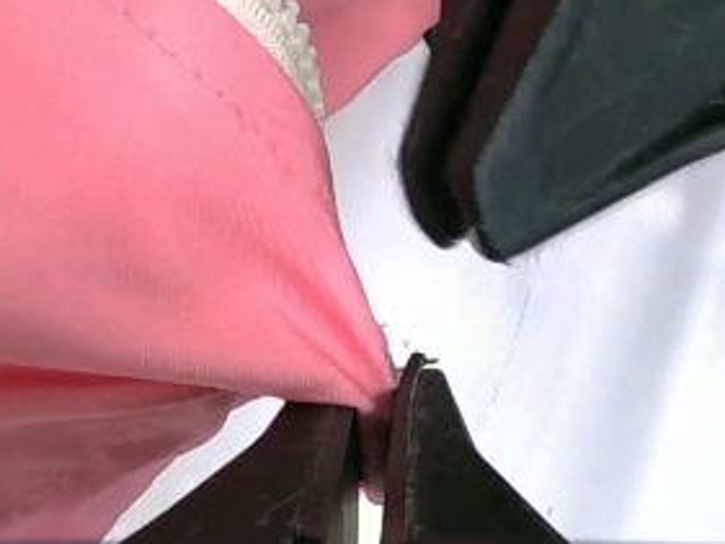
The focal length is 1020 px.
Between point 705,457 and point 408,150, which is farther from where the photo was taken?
point 705,457

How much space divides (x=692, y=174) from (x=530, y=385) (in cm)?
22.8

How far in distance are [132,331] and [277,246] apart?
20 millimetres

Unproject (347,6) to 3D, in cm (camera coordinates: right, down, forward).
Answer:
(-0.4, -8.1, 31.1)

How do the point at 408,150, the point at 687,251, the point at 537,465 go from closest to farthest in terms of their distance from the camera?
the point at 408,150, the point at 537,465, the point at 687,251

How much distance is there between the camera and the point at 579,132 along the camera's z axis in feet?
0.352

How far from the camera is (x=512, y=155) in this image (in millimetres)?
103

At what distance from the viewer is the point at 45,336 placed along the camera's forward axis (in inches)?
4.74

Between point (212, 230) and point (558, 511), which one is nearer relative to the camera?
point (212, 230)

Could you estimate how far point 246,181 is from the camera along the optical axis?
12.5 centimetres

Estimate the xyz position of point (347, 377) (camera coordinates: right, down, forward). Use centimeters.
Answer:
(-0.2, 1.3, 12.8)

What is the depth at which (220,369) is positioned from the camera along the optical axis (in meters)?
0.123

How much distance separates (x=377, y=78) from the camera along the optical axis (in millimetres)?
342

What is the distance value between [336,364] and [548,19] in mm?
50

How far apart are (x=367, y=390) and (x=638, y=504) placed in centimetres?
42.7

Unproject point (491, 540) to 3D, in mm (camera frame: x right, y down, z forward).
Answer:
(10, 22, 82)

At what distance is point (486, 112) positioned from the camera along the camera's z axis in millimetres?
104

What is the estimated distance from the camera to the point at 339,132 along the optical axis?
32.5cm

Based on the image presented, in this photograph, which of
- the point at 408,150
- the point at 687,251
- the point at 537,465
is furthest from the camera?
the point at 687,251

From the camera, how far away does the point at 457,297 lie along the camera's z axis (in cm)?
38.2

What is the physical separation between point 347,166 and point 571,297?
17.4cm

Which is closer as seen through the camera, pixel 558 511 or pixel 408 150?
pixel 408 150

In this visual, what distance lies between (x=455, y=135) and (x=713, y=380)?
543 millimetres
